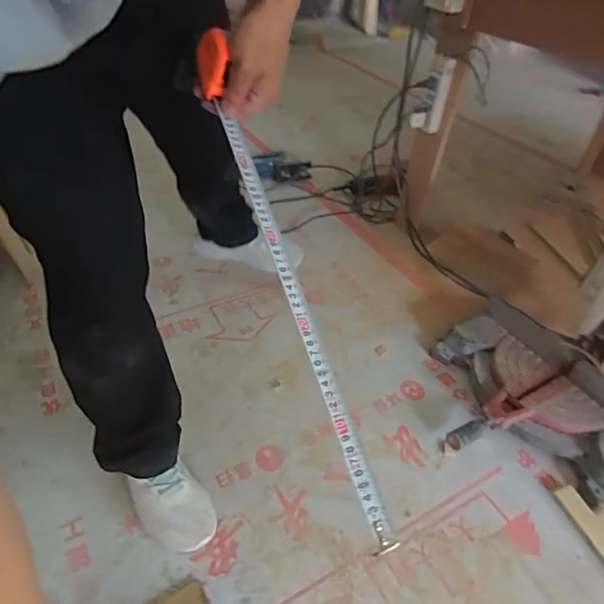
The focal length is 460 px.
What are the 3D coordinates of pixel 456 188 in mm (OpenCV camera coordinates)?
(590, -431, 1758)

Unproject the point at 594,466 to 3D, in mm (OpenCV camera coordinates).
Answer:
(527, 297, 832)

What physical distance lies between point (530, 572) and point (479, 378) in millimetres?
353

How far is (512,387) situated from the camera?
929mm

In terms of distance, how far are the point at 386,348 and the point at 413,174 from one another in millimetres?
578

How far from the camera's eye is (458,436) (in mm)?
858

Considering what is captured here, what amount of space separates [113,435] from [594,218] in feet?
5.156

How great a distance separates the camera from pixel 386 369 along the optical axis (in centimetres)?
103.0

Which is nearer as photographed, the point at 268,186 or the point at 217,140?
the point at 217,140

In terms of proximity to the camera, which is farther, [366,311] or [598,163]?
[598,163]

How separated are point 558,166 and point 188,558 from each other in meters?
1.781

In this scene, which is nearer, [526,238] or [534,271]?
[534,271]

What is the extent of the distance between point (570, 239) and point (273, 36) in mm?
1326

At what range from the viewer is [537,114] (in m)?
1.968

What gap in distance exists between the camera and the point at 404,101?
1191mm

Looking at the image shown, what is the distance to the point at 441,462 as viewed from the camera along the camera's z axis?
86.7 centimetres

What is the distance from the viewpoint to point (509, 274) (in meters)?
1.284

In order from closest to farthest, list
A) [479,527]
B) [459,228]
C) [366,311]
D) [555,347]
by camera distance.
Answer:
[479,527] → [555,347] → [366,311] → [459,228]

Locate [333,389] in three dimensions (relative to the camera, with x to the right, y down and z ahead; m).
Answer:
(0.029, 0.078, 0.413)

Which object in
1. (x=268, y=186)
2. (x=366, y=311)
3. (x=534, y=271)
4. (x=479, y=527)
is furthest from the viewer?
(x=268, y=186)

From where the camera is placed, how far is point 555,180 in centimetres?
169.4

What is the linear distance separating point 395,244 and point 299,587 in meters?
0.975

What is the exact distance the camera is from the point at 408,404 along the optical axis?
965mm
